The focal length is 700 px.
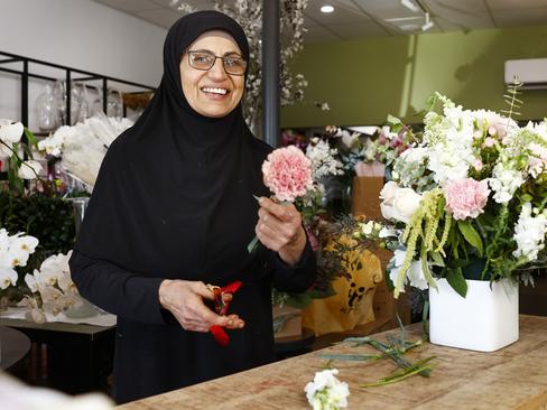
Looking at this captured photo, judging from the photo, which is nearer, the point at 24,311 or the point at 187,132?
the point at 187,132

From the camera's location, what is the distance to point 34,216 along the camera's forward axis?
3.37 metres

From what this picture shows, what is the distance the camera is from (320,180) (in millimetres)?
4137

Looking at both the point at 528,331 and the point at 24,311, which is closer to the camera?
the point at 528,331

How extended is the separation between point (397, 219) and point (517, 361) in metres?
0.35

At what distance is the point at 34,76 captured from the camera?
5782 mm

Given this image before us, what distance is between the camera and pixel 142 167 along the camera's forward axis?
164cm

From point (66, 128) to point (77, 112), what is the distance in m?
3.80

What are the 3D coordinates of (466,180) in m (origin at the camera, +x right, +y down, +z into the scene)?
(0.36, -0.04, 1.32)

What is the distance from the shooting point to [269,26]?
118 inches

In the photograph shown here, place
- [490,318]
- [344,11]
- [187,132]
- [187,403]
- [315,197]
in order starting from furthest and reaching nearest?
1. [344,11]
2. [315,197]
3. [187,132]
4. [490,318]
5. [187,403]

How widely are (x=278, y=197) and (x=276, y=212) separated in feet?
0.36

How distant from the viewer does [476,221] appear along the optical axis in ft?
4.58

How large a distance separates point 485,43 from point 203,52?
706 centimetres

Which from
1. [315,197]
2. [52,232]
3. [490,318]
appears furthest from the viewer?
[52,232]

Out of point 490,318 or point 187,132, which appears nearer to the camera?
point 490,318

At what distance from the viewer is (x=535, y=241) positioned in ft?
4.33

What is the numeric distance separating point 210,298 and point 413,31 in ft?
24.2

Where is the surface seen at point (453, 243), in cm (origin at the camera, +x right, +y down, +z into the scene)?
(36, 8, 140)

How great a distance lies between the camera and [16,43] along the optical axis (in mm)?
5725

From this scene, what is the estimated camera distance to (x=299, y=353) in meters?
2.44

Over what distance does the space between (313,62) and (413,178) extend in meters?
7.64

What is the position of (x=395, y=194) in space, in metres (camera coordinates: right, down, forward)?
(0.25, -0.02, 1.43)
